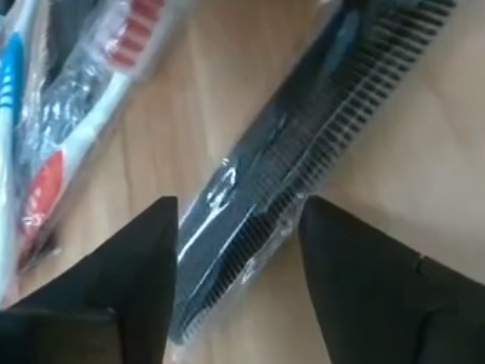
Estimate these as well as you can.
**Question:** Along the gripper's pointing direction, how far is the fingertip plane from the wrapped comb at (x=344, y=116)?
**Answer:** About 0.5 in.

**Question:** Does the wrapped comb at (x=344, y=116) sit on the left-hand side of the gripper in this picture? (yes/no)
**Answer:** No.

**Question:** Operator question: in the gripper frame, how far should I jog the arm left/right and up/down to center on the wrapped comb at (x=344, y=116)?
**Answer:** Right 1.0 in, up 0.8 in.

